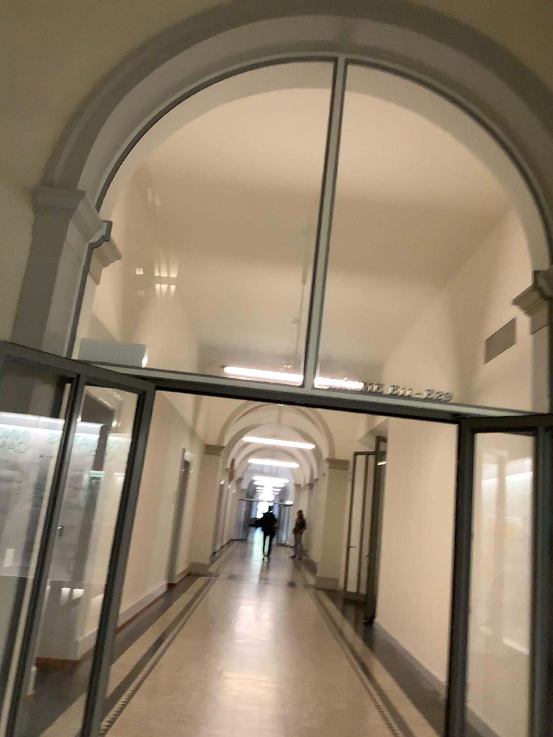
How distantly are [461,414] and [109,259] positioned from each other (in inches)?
88.0

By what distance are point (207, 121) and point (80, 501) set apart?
104 inches

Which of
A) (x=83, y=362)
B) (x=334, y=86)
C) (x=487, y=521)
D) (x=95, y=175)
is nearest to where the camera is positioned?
(x=83, y=362)

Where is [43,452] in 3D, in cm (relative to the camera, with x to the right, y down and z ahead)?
(-114, 42, 299)

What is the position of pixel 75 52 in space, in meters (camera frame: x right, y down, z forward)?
(-1.12, -1.74, 3.41)

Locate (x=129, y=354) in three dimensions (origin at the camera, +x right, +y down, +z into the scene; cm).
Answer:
(-82, -7, 340)

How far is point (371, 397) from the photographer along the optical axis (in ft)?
10.8

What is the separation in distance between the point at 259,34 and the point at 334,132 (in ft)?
2.23

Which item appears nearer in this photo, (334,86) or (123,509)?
(123,509)

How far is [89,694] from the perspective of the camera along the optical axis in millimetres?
2814

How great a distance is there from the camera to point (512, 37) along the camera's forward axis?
351cm

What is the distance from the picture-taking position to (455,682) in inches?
114

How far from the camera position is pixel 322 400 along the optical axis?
328cm

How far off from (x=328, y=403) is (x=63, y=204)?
1710 mm

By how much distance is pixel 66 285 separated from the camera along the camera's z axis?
10.3 feet

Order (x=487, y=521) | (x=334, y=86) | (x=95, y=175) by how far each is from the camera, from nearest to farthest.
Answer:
(x=95, y=175)
(x=334, y=86)
(x=487, y=521)

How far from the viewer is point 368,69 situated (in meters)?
3.80

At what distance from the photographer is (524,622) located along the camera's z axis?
12.3 feet

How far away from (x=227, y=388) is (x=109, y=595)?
1.13m

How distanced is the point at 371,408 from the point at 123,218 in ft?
6.19

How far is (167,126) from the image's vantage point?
380 centimetres

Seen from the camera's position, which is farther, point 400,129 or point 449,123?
point 400,129

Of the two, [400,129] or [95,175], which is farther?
[400,129]
